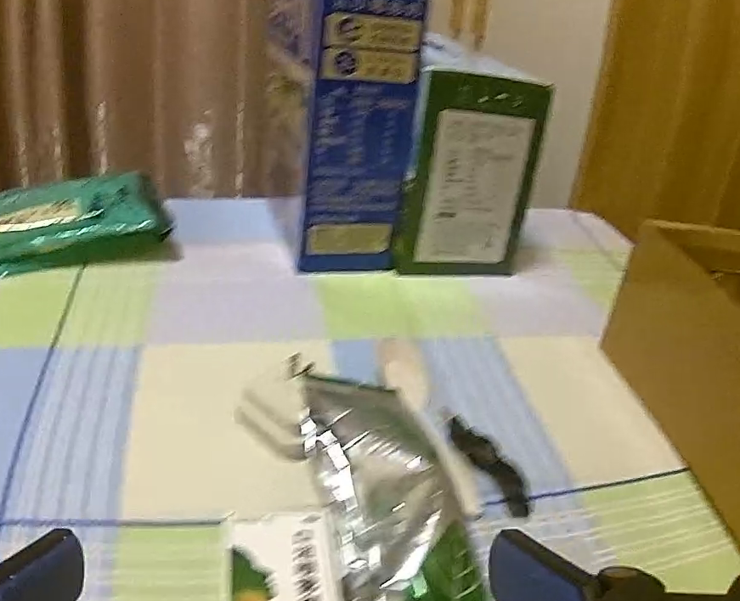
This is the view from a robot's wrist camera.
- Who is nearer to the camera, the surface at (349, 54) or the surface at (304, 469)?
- the surface at (304, 469)
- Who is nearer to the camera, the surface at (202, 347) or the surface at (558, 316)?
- the surface at (202, 347)
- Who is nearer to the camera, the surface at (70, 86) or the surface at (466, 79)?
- the surface at (466, 79)
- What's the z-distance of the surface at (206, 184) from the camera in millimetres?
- 1523mm
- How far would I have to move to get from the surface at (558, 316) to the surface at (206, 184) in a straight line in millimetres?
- 1135mm
